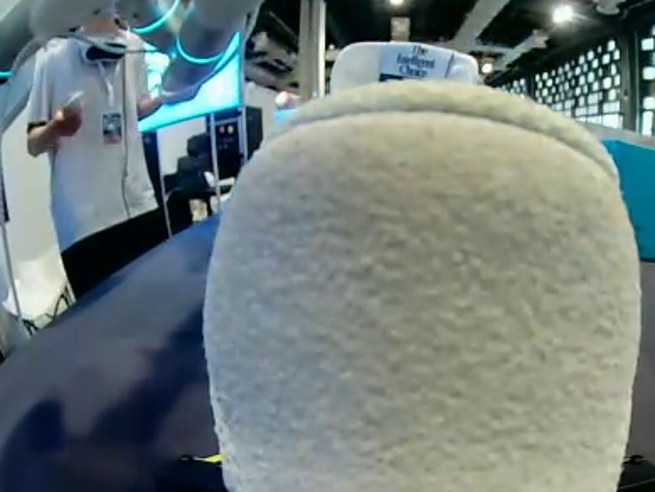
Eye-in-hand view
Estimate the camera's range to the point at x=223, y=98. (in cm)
188.6

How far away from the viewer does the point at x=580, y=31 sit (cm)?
464.7

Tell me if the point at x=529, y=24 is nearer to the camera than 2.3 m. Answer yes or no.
No.

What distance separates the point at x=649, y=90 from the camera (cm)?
384.7

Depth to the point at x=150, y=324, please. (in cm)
27.7

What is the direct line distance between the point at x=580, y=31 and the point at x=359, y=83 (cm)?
763.7

